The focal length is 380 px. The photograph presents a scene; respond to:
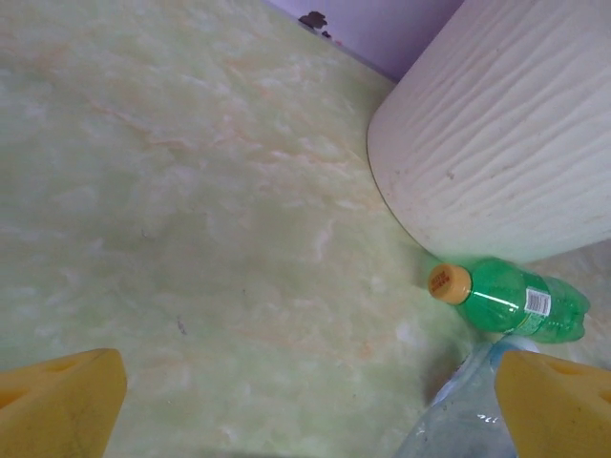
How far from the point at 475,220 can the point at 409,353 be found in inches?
4.60

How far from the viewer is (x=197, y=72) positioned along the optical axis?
1.014 feet

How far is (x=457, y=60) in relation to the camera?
269 millimetres

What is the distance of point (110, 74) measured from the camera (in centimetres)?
26.8

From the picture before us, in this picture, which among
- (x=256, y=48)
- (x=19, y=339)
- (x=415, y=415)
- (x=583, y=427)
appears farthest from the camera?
(x=256, y=48)

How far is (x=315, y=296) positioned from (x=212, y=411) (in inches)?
4.03

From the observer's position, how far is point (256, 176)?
0.293 meters

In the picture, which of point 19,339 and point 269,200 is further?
point 269,200

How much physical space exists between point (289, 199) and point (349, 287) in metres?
0.083

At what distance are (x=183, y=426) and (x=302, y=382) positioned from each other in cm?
7.6

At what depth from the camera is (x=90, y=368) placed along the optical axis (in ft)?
0.265

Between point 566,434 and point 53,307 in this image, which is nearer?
point 566,434

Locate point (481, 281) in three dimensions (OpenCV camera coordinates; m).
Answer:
(0.140, 0.043, 0.298)

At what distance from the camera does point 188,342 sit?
0.218m

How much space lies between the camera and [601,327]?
17.41 inches

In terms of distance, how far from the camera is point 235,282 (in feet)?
0.810

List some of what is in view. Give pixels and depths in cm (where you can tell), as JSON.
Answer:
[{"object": "crushed clear bottle", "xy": [458, 415]}, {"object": "green bottle", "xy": [506, 301], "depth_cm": 29.2}, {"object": "table", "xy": [191, 191], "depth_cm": 26.0}]

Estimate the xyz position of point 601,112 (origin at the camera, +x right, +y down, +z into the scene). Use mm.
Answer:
(163, -64, 204)
